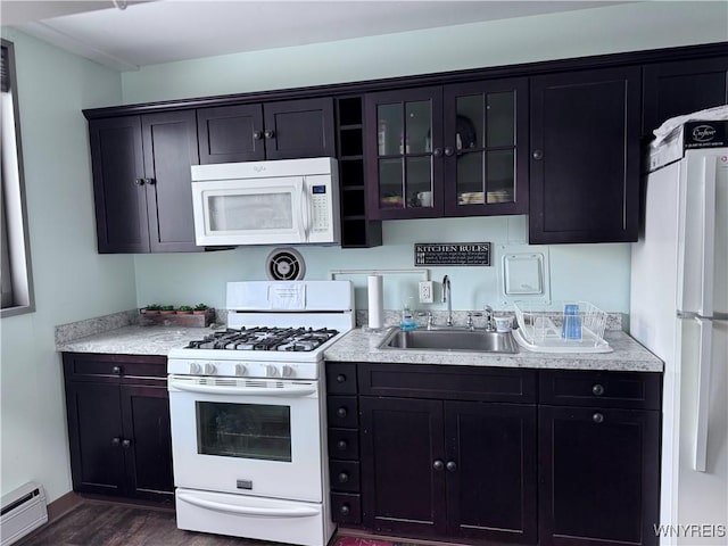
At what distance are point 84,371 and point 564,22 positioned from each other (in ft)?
10.2

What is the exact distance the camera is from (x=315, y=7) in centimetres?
235

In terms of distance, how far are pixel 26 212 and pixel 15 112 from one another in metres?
0.49

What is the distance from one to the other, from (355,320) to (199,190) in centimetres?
111

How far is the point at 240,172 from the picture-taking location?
98.6 inches

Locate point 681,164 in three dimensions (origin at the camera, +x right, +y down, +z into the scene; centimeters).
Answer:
(112, -38, 170)

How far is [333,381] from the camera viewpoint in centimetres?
222

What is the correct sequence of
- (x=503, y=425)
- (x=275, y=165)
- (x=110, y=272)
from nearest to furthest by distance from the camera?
1. (x=503, y=425)
2. (x=275, y=165)
3. (x=110, y=272)

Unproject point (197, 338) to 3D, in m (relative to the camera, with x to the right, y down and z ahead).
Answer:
(-0.91, 0.36, 2.65)

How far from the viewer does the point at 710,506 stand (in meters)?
1.78

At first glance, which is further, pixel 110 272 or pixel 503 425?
pixel 110 272

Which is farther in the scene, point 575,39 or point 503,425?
point 575,39

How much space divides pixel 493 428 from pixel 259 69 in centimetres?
237

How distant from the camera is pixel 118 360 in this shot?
253cm

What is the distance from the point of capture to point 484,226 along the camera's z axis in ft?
8.66

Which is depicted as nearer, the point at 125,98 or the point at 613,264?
the point at 613,264

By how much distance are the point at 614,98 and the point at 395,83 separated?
987 millimetres

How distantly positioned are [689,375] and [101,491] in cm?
286

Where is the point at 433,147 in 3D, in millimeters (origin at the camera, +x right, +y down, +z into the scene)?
(338, -607, 2344)

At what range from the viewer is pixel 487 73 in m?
2.24

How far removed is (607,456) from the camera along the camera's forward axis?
198 cm

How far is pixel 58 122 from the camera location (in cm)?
265

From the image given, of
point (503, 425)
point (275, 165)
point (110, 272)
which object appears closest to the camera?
point (503, 425)
